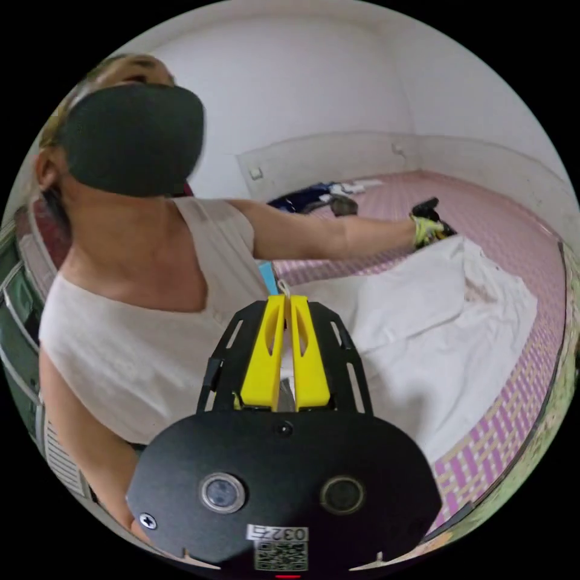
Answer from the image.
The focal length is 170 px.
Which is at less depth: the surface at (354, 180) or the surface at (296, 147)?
surface at (296, 147)
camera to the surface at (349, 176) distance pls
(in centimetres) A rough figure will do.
141
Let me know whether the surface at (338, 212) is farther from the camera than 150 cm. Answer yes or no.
no
